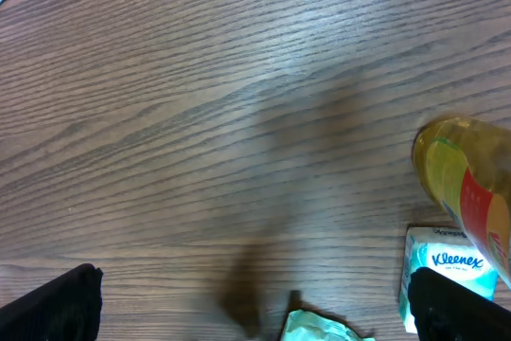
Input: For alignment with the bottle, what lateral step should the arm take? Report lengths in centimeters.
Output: Right by 8.9 centimetres.
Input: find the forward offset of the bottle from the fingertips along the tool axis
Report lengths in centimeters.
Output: 3.5 centimetres.
